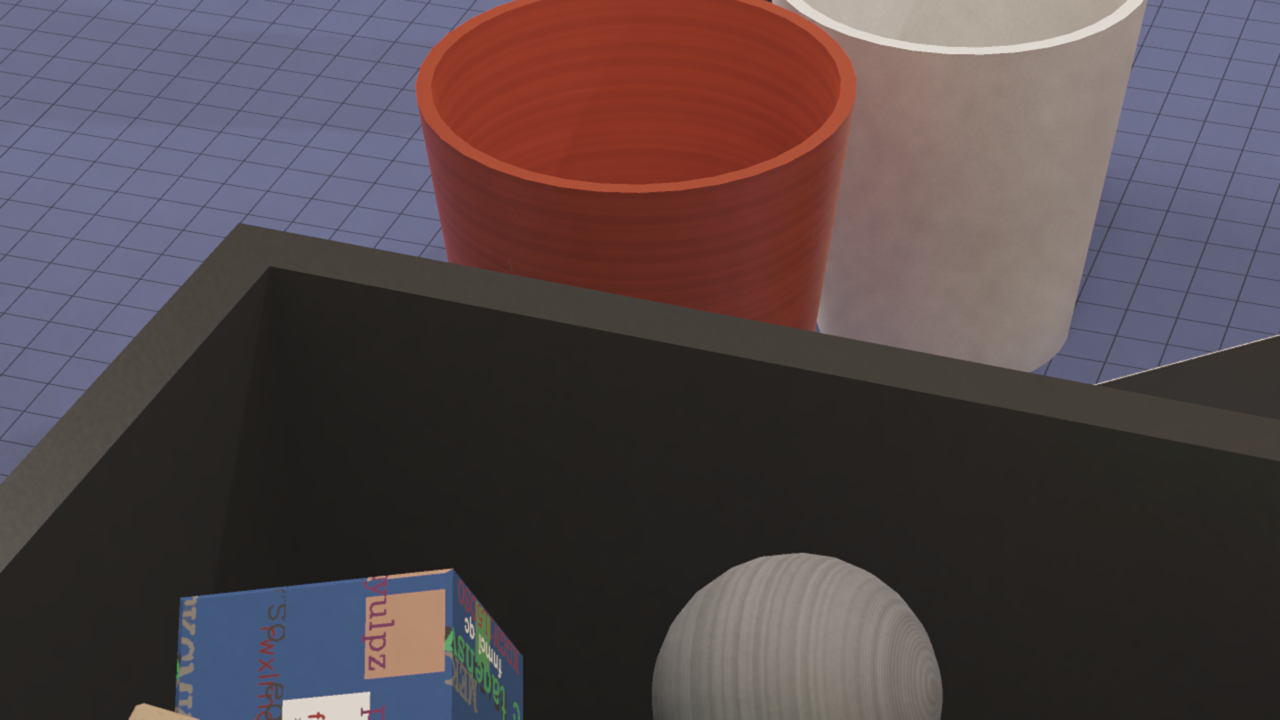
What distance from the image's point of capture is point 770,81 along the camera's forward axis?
0.690 metres

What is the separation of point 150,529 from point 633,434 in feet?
0.263

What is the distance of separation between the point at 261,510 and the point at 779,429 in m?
0.095

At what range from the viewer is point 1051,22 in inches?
30.08

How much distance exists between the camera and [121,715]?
0.547 meters

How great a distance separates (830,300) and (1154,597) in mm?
226

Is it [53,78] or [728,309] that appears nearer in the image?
[728,309]

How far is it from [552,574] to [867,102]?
0.168 m

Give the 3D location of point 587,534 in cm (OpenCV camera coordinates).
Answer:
(-0.9, 2.9, 57.6)

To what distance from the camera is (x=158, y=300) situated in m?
0.787

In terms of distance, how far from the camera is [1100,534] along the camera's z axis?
53.8cm

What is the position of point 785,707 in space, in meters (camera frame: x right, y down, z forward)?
(0.021, 0.049, 0.483)

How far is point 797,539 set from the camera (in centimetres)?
56.0

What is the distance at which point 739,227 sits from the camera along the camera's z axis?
0.636 metres

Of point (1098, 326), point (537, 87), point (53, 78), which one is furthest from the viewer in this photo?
point (53, 78)

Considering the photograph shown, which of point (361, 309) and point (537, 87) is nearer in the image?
point (361, 309)

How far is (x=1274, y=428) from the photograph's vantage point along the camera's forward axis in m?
0.527

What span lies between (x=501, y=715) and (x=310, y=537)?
13.5 centimetres

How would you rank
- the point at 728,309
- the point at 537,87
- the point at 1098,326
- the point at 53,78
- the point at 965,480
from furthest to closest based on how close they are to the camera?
the point at 53,78 → the point at 1098,326 → the point at 537,87 → the point at 728,309 → the point at 965,480

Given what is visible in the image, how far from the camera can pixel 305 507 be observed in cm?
59.5

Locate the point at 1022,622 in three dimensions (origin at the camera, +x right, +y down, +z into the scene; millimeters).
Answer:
(62, 43, 553)

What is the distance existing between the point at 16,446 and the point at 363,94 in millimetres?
170
